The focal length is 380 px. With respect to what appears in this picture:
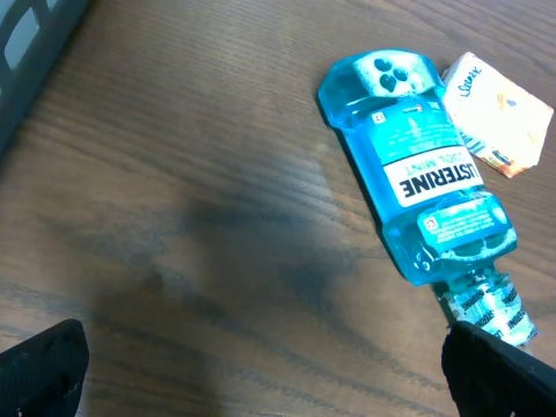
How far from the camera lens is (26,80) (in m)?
0.170

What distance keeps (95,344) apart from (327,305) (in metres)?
0.113

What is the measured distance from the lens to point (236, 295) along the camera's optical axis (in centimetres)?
18.8

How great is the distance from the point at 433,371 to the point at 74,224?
0.653 feet

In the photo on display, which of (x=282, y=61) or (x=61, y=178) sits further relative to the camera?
(x=282, y=61)

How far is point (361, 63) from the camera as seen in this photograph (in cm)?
21.5

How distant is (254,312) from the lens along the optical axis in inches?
7.37

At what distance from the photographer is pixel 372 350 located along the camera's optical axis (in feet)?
0.643

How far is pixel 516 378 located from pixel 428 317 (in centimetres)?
14.9

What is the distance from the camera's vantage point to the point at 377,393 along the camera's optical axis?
189 mm

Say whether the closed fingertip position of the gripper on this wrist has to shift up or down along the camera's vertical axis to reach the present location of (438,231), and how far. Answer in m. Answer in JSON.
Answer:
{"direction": "up", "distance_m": 0.023}

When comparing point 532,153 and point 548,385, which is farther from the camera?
point 532,153

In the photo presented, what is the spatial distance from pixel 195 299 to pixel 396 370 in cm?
11.0

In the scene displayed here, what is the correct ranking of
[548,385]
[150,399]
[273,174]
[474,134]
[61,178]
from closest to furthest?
[548,385] < [150,399] < [61,178] < [273,174] < [474,134]

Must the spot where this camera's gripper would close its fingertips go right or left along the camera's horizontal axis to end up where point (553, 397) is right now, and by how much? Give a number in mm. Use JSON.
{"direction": "right", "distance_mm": 49}

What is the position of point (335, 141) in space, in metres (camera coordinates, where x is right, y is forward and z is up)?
(0.035, 0.235, 0.041)

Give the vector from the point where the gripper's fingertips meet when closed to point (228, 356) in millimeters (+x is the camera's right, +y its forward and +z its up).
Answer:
(-18, 82, -36)

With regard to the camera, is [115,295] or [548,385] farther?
[115,295]

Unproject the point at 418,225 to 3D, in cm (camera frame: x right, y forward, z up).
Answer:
(7.0, 19.2, -0.8)

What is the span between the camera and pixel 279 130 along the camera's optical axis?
0.747ft

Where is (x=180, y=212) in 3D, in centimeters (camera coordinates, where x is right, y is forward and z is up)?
(-5.1, 19.5, -0.2)

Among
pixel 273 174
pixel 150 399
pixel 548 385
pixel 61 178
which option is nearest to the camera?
pixel 548 385

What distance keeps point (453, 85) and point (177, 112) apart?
0.559 feet

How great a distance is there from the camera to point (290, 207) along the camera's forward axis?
0.212m

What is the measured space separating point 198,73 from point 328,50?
93 millimetres

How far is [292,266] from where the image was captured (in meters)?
0.200

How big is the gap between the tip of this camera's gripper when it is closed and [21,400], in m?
0.052
